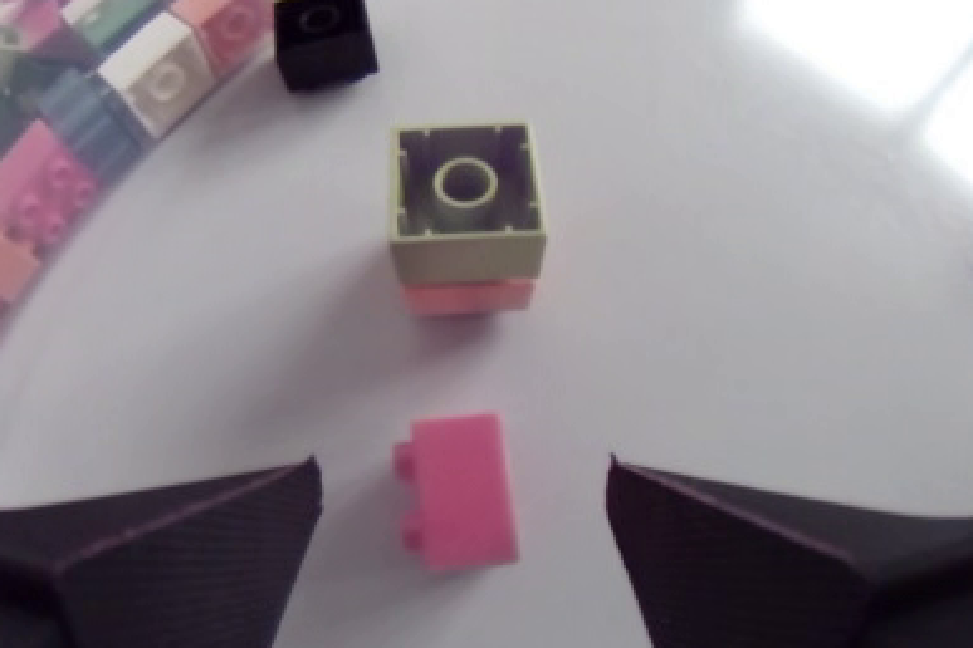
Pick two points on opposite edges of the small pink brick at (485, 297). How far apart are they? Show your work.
Physical size ~ 3.1 cm
Edges: (406, 303), (532, 294)
Size in the image = sqrt((532 - 406)**2 + (303 - 294)**2) = 126 px
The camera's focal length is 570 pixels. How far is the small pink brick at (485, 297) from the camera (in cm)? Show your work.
Depth = focal length * physical size / size in the image = 570 * 3.1 / 126 = 14.0 cm
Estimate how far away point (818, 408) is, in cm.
14.4
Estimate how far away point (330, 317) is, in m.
0.156
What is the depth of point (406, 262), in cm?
11.9
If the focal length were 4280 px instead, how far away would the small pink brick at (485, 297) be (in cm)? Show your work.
Depth = focal length * physical size / size in the image = 4280 * 3.1 / 126 = 105.3 cm
